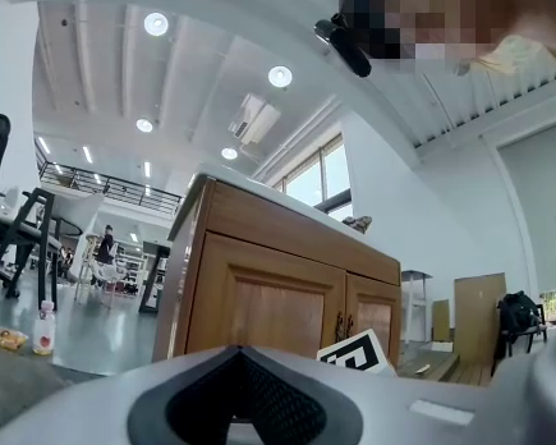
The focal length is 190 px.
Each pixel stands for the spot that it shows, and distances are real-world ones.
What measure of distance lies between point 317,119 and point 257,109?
147.8 centimetres

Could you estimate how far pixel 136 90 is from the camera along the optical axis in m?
3.674

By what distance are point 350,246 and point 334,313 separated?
5.77 inches

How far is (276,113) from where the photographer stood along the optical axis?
15.420ft

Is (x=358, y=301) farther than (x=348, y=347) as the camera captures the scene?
Yes

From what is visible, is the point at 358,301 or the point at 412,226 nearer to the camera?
the point at 358,301

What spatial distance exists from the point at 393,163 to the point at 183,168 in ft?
19.302

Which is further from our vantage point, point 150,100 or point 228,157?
point 228,157

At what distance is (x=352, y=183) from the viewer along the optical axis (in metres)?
3.736

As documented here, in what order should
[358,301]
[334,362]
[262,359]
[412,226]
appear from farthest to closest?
[412,226]
[358,301]
[334,362]
[262,359]

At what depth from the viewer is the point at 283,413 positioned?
0.194 ft

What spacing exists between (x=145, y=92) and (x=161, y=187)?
3171mm

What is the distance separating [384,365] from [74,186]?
24.560ft

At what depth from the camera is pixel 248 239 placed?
25.5 centimetres

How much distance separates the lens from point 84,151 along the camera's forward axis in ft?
13.400

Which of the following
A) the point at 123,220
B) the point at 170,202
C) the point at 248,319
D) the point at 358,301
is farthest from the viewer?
the point at 170,202

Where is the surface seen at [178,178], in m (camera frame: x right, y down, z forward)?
(-3.338, -1.605, 6.046)

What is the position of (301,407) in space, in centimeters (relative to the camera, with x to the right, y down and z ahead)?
(1.2, 6.8, 5.4)

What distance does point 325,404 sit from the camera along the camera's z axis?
0.049m

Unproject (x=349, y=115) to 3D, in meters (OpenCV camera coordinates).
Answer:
(1.641, -2.383, 4.147)

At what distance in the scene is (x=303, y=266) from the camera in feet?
0.991

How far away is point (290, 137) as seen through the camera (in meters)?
5.257

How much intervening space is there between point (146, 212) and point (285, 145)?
472.0cm
